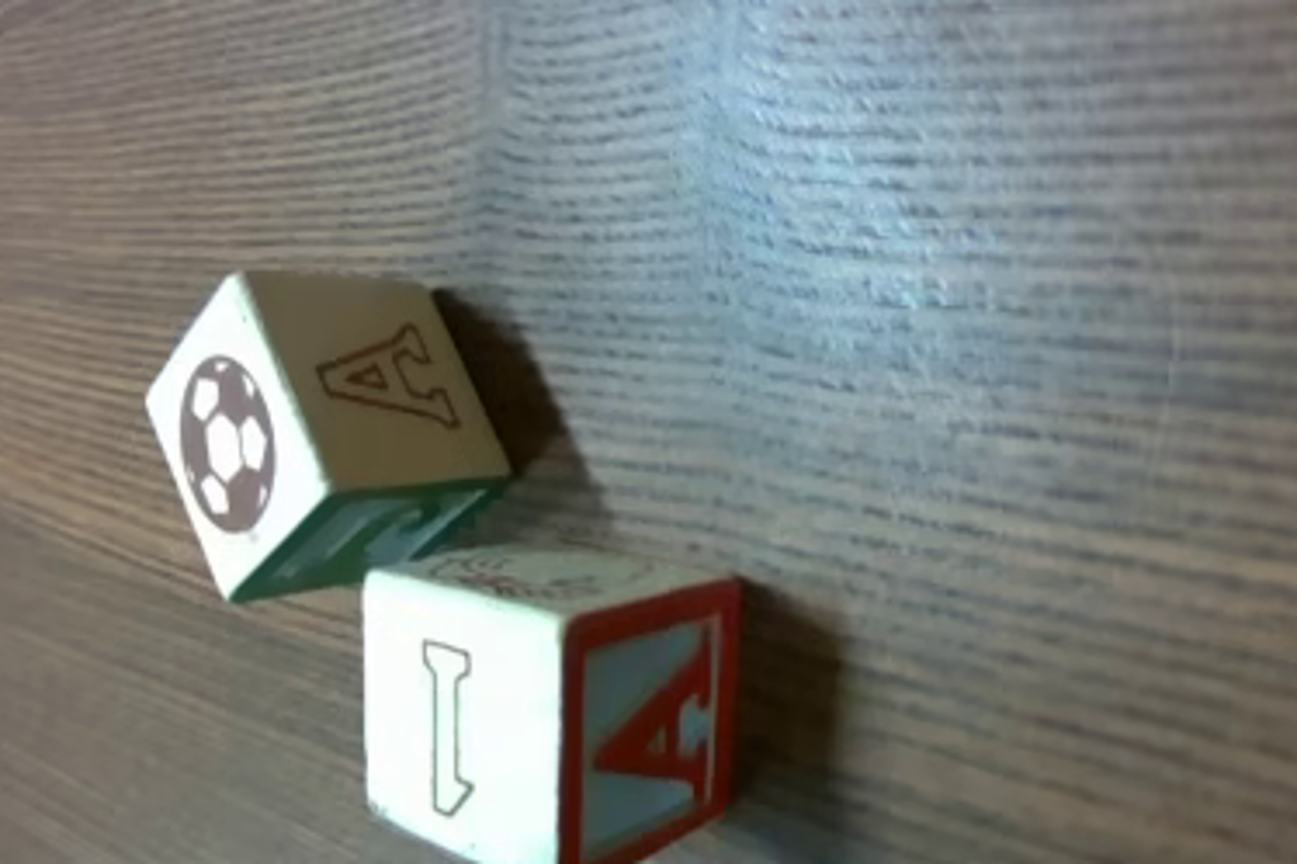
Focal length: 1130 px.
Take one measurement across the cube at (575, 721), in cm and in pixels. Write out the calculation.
Physical size ≈ 4.1 cm
Edges: (365, 721), (733, 721)
Size in the image = 733 - 365 = 368 px
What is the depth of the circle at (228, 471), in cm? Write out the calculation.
Physical size ≈ 2.1 cm
Edges: (228, 359), (228, 532)
Size in the image = 532 - 359 = 173 px
Distance from the camera = focal length × physical size / size in the image = 1130 × 2.1 / 173 = 13.7 cm
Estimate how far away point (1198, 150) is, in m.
0.093
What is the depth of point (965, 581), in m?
0.111
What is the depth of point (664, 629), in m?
0.117
